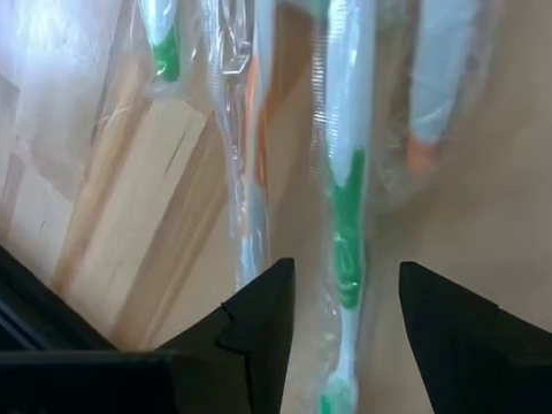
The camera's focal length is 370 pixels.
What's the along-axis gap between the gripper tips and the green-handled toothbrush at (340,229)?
8 millimetres
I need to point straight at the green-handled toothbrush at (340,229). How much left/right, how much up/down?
2 millimetres left and 11 millimetres up
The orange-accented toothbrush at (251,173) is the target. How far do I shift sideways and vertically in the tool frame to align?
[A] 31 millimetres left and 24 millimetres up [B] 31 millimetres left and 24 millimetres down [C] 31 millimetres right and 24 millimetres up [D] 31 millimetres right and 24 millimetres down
A
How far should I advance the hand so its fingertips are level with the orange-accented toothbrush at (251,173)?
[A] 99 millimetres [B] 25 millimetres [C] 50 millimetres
B
